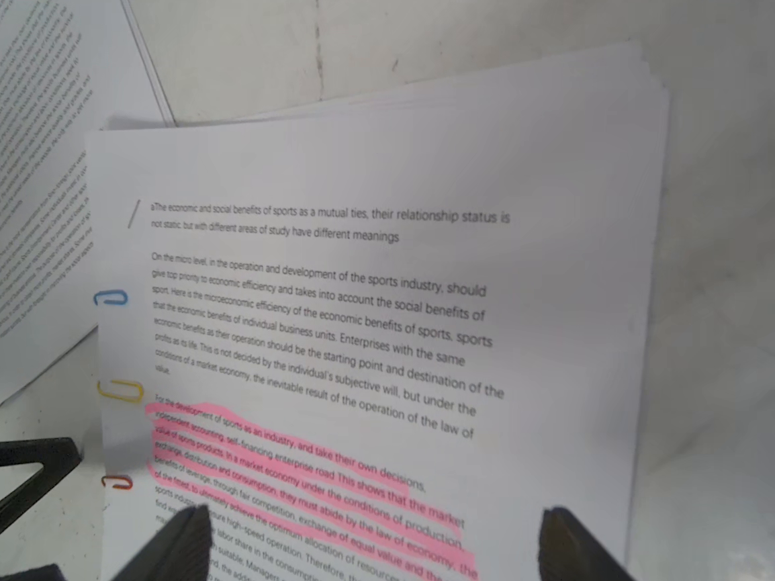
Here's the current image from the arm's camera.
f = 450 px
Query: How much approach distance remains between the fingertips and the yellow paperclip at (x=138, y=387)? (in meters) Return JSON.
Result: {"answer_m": 0.102}
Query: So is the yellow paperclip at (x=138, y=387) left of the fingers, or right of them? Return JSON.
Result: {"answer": "left"}
